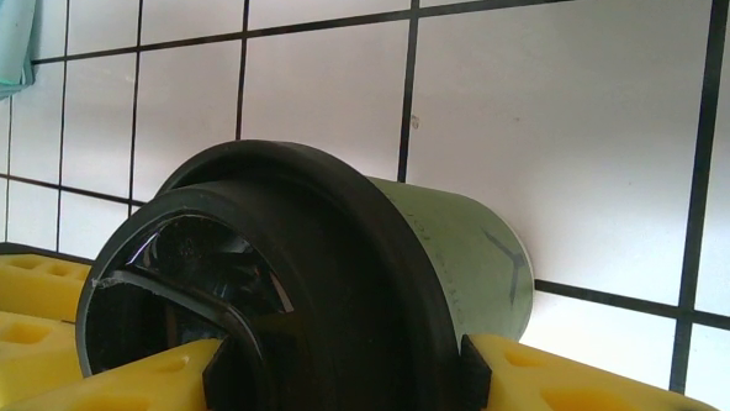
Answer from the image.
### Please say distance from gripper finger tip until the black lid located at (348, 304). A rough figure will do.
2 centimetres

